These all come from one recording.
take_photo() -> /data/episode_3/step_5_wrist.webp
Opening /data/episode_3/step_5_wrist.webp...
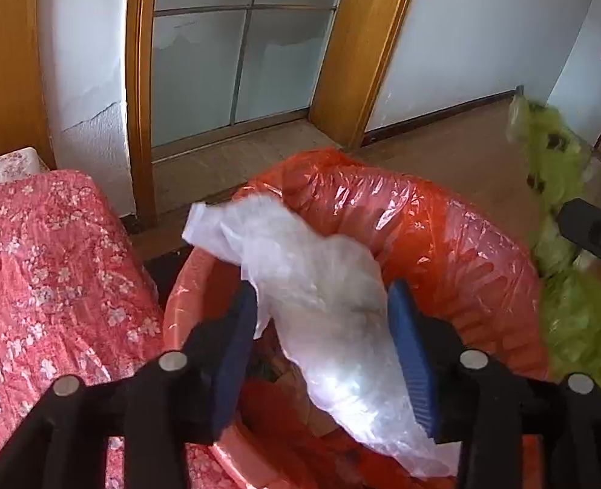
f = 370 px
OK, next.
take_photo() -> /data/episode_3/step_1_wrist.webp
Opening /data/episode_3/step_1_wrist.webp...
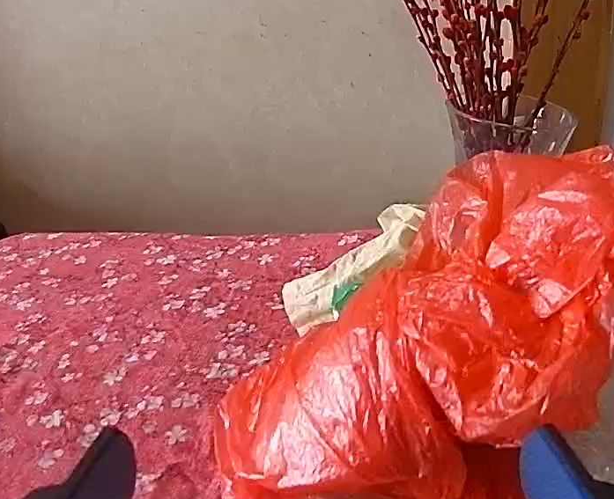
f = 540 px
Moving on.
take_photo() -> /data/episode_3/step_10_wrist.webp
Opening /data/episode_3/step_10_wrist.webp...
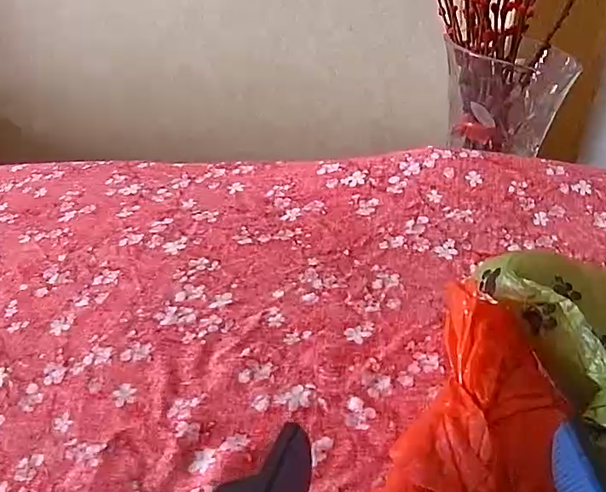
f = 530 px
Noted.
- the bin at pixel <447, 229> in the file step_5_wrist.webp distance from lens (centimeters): 31
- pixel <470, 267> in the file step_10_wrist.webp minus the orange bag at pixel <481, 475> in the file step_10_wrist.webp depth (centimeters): 12
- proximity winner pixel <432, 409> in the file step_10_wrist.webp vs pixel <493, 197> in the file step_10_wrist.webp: pixel <432, 409> in the file step_10_wrist.webp
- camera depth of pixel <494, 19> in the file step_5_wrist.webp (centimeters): 169
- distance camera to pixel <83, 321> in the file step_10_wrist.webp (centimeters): 22
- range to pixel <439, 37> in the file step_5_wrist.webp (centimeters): 147
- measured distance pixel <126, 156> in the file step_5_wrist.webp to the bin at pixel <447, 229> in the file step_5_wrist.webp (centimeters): 83
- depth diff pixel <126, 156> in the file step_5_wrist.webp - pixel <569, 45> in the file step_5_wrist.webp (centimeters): -251
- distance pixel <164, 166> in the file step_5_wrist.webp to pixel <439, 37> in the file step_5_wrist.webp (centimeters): 136
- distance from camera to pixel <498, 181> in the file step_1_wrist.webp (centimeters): 15
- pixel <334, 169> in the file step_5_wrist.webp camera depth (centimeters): 29
